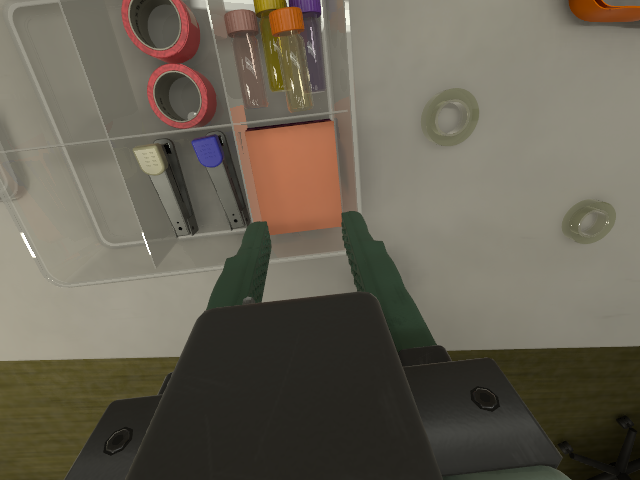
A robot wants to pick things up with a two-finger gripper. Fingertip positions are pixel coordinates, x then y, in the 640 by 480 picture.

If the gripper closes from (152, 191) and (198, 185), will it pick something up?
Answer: Yes

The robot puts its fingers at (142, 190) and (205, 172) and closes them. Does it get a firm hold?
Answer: Yes

